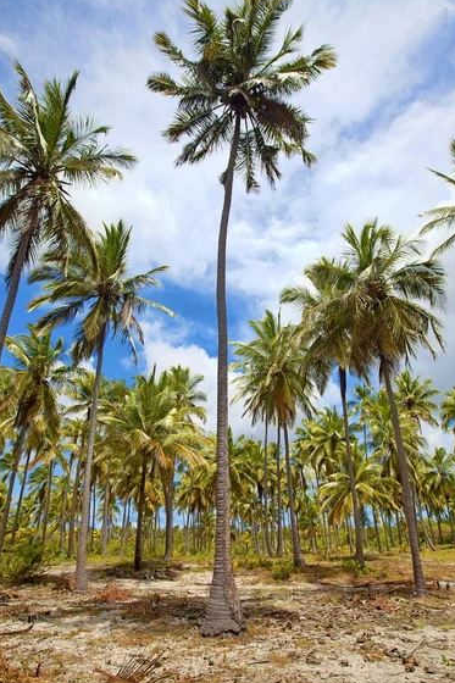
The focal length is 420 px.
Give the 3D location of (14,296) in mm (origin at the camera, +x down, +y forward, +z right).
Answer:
(-1250, 11914, -5971)

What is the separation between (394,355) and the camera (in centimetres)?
1554

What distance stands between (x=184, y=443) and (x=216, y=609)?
14158 mm

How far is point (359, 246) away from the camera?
16475 millimetres

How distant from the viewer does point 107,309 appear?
1726cm

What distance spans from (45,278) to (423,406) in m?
31.4

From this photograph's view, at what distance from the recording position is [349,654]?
283 inches

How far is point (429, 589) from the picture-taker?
45.3ft

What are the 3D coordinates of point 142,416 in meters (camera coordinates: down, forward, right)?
(3.92, 22.33, -4.46)

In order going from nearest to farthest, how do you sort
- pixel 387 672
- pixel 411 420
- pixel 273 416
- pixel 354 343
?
1. pixel 387 672
2. pixel 354 343
3. pixel 273 416
4. pixel 411 420

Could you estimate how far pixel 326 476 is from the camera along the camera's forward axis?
115ft

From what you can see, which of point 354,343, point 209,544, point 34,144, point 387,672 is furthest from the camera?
point 209,544

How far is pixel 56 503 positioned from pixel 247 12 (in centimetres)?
5414

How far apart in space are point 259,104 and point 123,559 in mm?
26780

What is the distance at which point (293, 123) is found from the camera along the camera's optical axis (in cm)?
1272

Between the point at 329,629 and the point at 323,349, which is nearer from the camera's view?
the point at 329,629

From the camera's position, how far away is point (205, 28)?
474 inches

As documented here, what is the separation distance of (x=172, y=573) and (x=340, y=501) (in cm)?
1116

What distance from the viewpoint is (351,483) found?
20304mm

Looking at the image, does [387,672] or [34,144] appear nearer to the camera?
[387,672]

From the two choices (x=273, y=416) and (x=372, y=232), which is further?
(x=273, y=416)

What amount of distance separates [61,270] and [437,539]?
61.6 metres

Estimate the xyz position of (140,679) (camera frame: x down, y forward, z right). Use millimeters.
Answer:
(4533, 5799, -1157)
